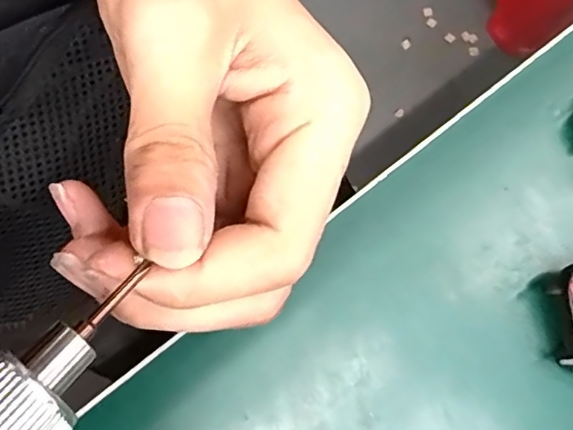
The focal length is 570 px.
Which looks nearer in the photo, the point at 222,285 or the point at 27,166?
the point at 222,285

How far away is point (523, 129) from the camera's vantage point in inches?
8.32

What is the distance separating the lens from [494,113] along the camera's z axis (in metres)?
0.211

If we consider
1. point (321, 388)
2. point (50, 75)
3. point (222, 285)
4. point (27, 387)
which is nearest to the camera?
point (27, 387)

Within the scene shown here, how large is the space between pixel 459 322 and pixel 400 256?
0.029 metres

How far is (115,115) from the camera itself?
268mm

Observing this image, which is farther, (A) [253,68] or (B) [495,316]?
(B) [495,316]

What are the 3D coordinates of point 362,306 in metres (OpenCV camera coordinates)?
(0.026, 0.031, 0.197)

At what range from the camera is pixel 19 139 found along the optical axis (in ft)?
0.818

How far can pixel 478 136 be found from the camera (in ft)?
0.687

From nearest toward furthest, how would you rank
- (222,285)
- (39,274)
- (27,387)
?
1. (27,387)
2. (222,285)
3. (39,274)

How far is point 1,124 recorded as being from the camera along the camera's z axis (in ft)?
0.801

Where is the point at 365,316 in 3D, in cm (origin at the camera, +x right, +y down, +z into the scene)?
(2.7, 3.4, 19.7)

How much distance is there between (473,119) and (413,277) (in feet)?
0.207

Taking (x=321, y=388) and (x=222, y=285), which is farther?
(x=321, y=388)

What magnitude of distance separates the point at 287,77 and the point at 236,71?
0.014m

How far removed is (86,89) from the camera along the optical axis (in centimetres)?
25.6

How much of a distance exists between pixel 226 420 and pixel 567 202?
141mm

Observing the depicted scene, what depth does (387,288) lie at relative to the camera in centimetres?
19.9

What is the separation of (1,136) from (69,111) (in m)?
0.031

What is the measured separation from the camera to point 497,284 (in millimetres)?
200

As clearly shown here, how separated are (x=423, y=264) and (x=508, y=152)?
5.3 centimetres

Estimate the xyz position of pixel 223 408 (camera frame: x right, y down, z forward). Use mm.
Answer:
(-21, 63, 190)
